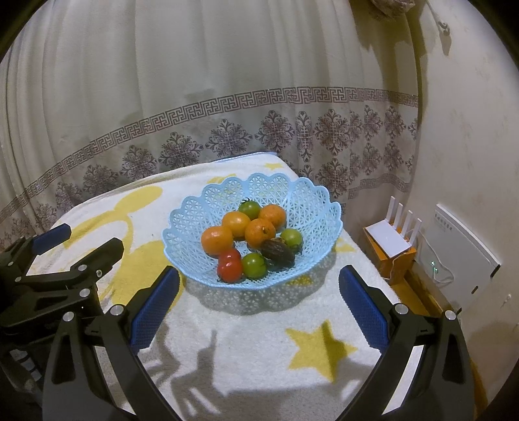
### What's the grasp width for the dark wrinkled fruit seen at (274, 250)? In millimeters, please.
roughly 23 mm

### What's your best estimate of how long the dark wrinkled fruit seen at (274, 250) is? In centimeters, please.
roughly 4.1 cm

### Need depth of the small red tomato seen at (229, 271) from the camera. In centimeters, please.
roughly 19.4 cm

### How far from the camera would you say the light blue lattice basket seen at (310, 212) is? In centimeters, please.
roughly 27.1 cm

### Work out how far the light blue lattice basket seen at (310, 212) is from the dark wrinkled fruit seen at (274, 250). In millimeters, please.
roughly 94 mm

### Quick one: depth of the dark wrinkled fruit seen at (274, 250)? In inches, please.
roughly 8.2 in

